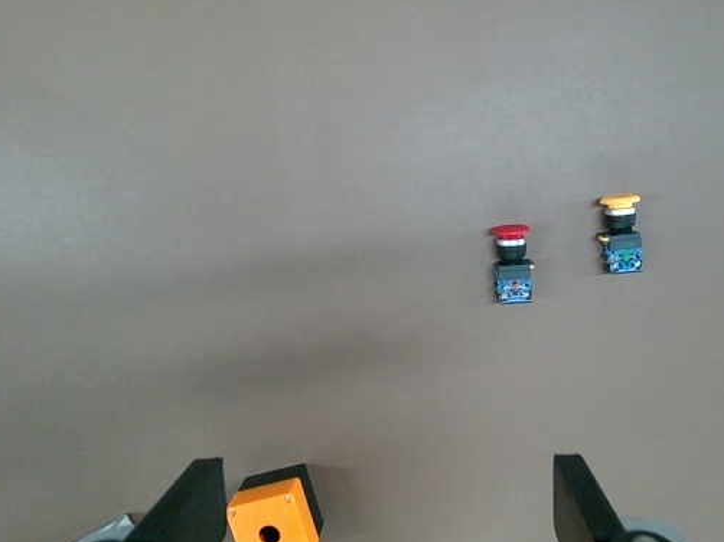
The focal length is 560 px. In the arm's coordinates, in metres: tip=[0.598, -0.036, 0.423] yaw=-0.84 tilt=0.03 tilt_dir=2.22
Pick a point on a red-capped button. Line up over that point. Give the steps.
Red-capped button: at (517, 231)
Spot straight below the gripper: (422, 274)
Error right in the image ≈ 0.094 m
Error up in the image ≈ 0.045 m
Image right, in the arm's axes = (cos(yaw), sin(yaw)) = (cos(-0.84), sin(-0.84)) = (0.667, -0.745)
Image up, in the arm's axes = (-sin(yaw), cos(yaw)) = (0.745, 0.667)
Move = error right * image right + error up * image up = 0.094 * (0.667, -0.745) + 0.045 * (0.745, 0.667) = (0.096, -0.040) m
Target = tip + move = (0.598, -0.036) + (0.096, -0.040) = (0.694, -0.076) m
Distance to move = sqrt(0.096^2 + (-0.040)^2) = 0.104 m
Already lined up (within 0.02 m)? 0.104 >= 0.02, so no
